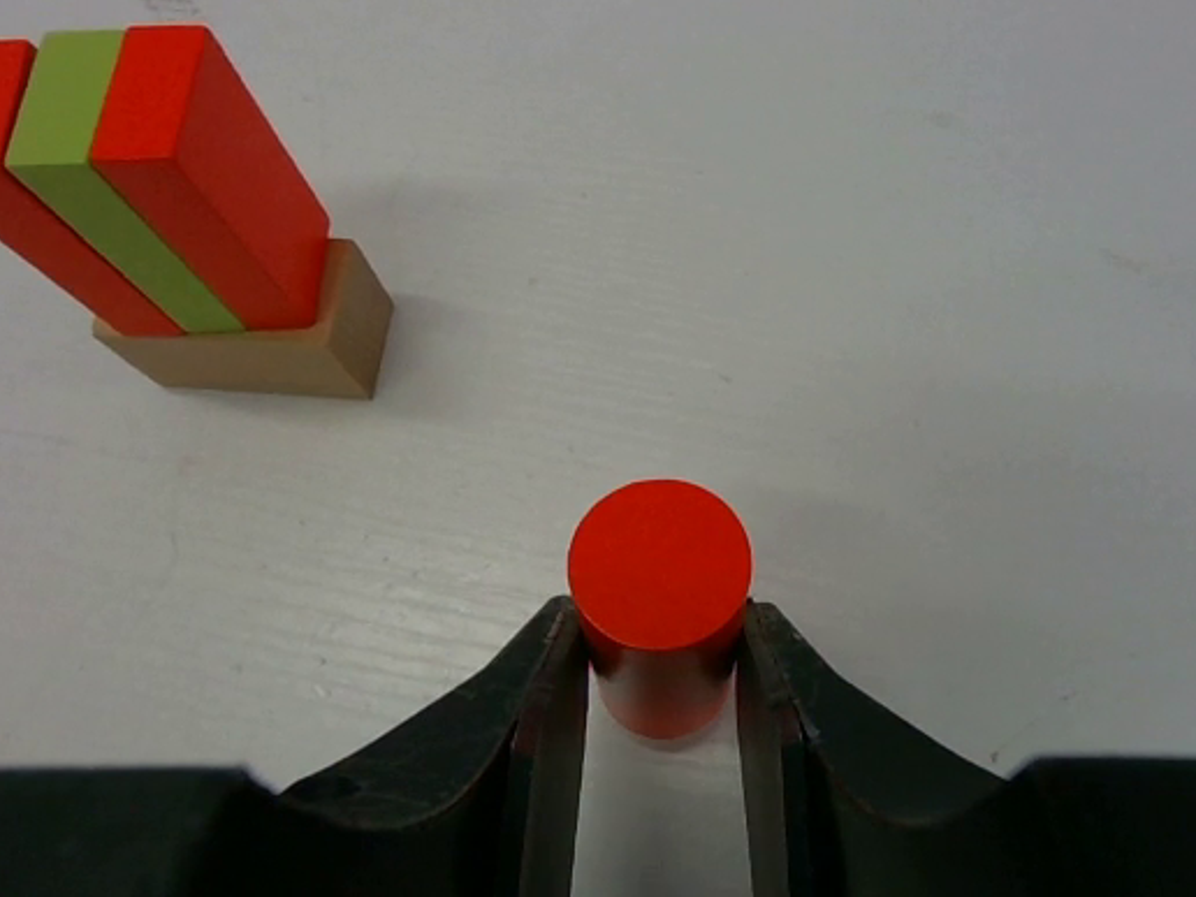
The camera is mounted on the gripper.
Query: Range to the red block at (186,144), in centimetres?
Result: 13.3 centimeters.
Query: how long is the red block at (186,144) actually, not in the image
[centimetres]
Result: 5.2 centimeters.
